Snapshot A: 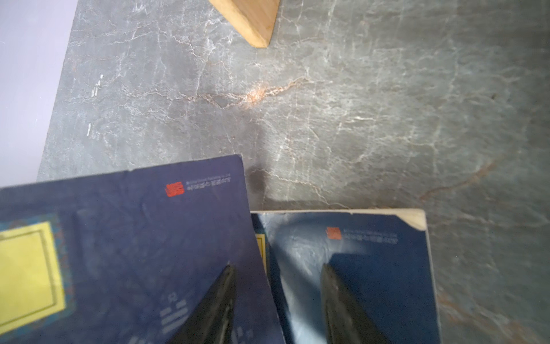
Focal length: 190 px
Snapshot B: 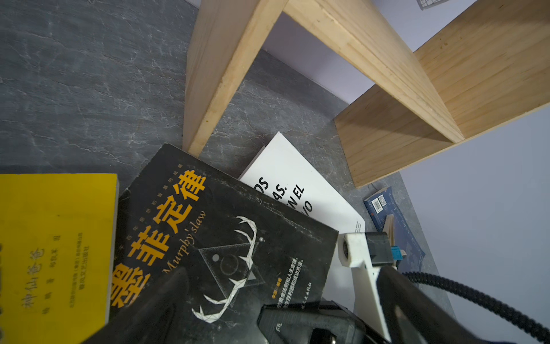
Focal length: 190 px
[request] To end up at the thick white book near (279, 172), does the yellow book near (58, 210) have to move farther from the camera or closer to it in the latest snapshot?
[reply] farther
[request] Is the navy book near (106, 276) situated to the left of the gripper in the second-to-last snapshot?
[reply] yes
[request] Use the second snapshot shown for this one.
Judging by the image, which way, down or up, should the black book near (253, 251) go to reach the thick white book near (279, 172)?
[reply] up
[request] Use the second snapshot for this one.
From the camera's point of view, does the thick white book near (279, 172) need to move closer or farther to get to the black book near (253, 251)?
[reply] closer
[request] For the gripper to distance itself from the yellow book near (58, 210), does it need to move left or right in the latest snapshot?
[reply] right
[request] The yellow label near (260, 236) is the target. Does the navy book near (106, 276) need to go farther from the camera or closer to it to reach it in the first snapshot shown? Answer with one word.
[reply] farther
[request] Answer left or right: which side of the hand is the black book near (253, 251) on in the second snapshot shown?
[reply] left
